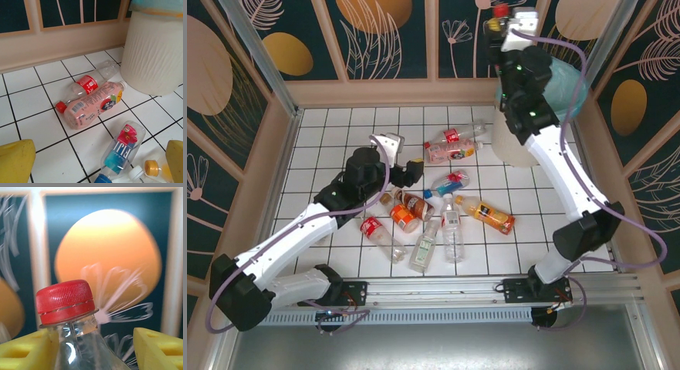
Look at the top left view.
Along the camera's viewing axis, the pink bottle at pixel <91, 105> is 37.3 centimeters out.
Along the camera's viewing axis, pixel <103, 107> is 39.3 centimeters out.
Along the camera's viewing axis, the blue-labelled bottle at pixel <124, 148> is 30.7 centimeters out.
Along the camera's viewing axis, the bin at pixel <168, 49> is 36.2 centimeters out.
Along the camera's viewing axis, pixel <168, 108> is 46.4 centimeters out.
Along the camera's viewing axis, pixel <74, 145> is 36.0 centimeters out.
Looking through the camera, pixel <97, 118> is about 41.7 centimeters away.
